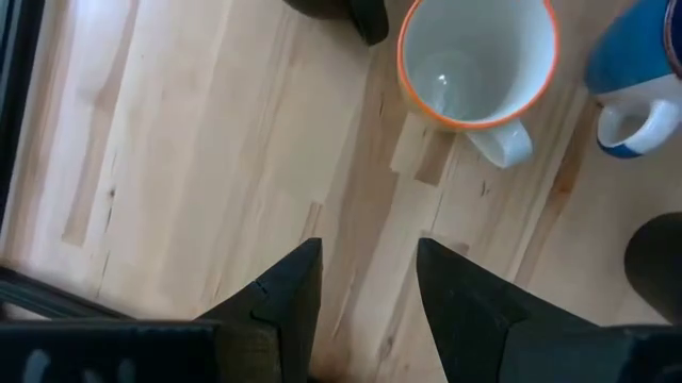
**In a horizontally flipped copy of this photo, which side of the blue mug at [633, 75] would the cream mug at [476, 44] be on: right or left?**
right

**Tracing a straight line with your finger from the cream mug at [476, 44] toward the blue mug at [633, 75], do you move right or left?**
right

